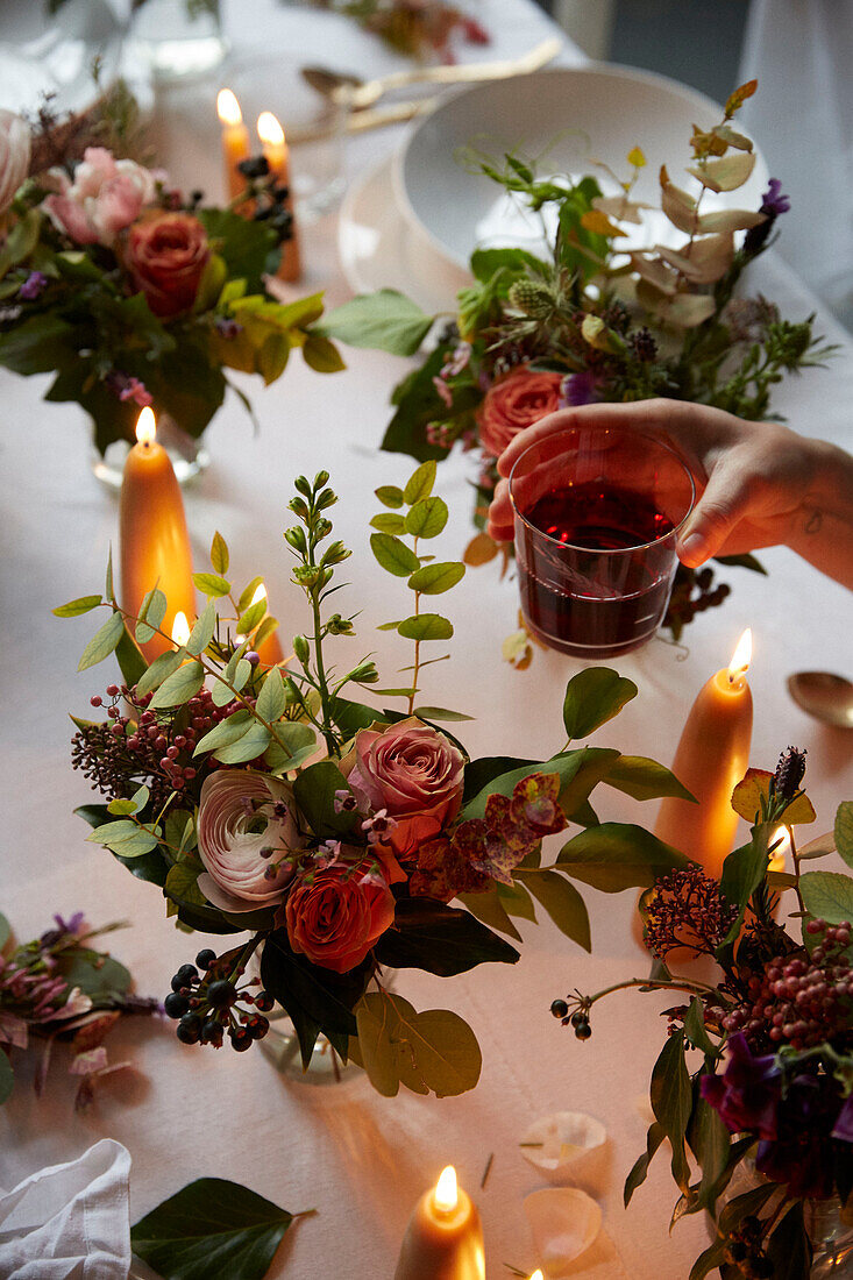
camera-nearest of the glass of red wine and the white plate located at (557, 143): The glass of red wine.
estimated width of the glass of red wine: 0.075 metres.
breadth of the lit candle located at (153, 534): 0.034 metres.
the green leaf located at (674, 1103) depth from viewpoint: 0.637 metres.
camera-to-lit candle located at (153, 534) distance: 0.813 metres.
real length of the glass of red wine: 0.109 metres.
distance from the white plate located at (557, 143) to the glass of red wine located at (597, 537): 0.458 metres.
